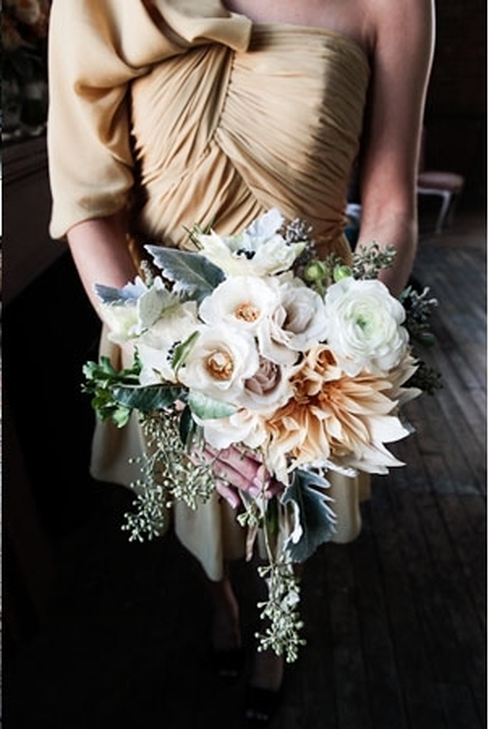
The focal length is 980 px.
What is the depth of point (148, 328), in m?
0.892
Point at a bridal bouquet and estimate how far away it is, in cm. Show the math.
Position in the image: (259, 384)
Edge pixels: (240, 235), (292, 660)
Apparent size = sqrt((292 - 240)**2 + (660 - 235)**2) = 428 px
Physical size ~ 39.3 cm
Depth = focal length * physical size / apparent size = 980 * 39.3 / 428 = 90.0 cm
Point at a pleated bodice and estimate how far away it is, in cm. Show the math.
Position in the image: (250, 133)
Edge pixels: (141, 180), (368, 78)
Apparent size = sqrt((368 - 141)**2 + (180 - 78)**2) = 249 px
Physical size ~ 29.8 cm
Depth = focal length * physical size / apparent size = 980 * 29.8 / 249 = 117.3 cm
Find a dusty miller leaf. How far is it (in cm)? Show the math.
Position in the image: (310, 514)
Edge pixels: (308, 472), (310, 556)
Apparent size = sqrt((310 - 308)**2 + (556 - 472)**2) = 84 px
Physical size ~ 8.3 cm
Depth = focal length * physical size / apparent size = 980 * 8.3 / 84 = 96.8 cm
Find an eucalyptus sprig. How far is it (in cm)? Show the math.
Position in the image: (280, 611)
Edge pixels: (279, 558), (287, 661)
Apparent size = sqrt((287 - 279)**2 + (661 - 558)**2) = 103 px
Physical size ~ 10.3 cm
Depth = focal length * physical size / apparent size = 980 * 10.3 / 103 = 98.0 cm
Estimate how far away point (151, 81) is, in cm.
116.4
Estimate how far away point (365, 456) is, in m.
0.936
